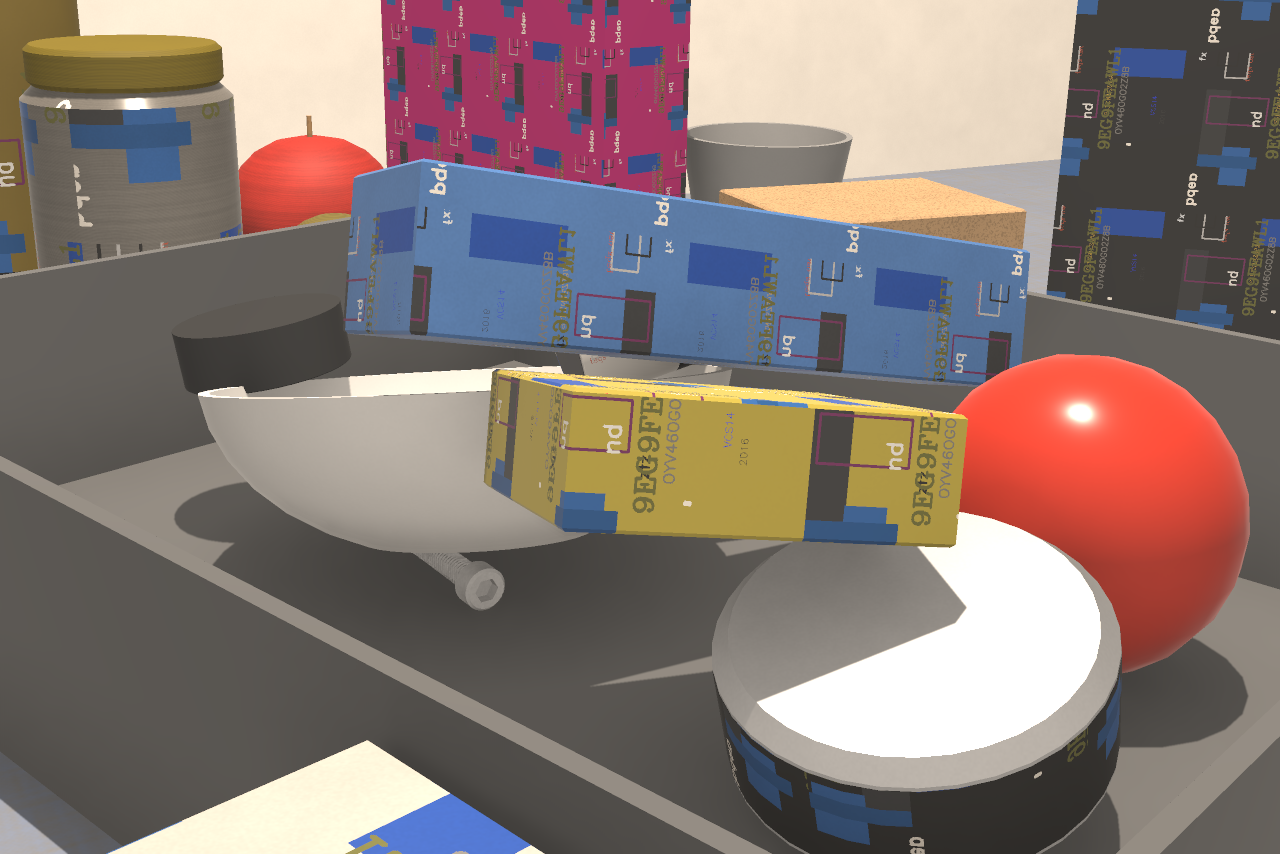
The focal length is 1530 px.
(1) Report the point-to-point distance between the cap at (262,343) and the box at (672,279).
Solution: approximately 5.5 inches
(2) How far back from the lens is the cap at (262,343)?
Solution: approximately 17.6 inches
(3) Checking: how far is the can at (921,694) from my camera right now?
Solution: approximately 11.9 inches
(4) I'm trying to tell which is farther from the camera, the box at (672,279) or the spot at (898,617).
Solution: the box at (672,279)
